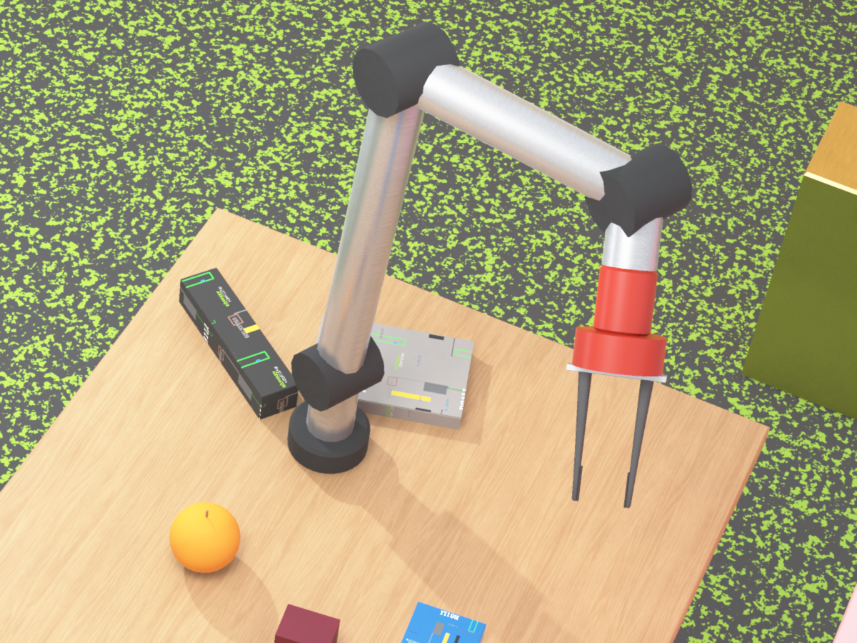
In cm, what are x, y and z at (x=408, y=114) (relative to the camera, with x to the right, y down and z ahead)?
(-1.9, -18.9, 220.6)

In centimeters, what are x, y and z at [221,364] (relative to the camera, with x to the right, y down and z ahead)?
(-22.9, 4.7, 267.6)

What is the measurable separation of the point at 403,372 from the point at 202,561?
14.32 inches

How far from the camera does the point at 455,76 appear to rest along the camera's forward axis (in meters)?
2.176

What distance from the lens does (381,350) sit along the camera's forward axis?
269.5cm

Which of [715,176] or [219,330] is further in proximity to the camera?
[715,176]

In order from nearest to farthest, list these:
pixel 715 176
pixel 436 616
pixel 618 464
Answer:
pixel 436 616
pixel 618 464
pixel 715 176

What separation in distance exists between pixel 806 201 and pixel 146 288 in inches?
39.87

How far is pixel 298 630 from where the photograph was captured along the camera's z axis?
2394 mm

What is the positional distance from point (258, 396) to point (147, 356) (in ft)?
0.485

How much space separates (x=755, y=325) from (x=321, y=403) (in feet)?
4.725

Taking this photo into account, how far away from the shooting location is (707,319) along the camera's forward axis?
12.463 ft

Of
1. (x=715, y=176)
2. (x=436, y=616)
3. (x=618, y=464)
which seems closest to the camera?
(x=436, y=616)

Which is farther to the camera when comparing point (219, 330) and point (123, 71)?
point (123, 71)

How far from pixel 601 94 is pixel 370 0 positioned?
0.449 metres

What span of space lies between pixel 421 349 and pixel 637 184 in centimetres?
59.0

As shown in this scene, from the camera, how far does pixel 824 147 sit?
11.348 ft

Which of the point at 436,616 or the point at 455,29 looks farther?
the point at 455,29

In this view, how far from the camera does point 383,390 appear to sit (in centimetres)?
265.4

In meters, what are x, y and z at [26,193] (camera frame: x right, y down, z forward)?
(-0.635, -0.203, 3.813)

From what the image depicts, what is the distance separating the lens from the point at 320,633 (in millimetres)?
2395

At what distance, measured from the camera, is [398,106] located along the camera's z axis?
7.108 feet

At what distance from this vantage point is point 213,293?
2699 millimetres
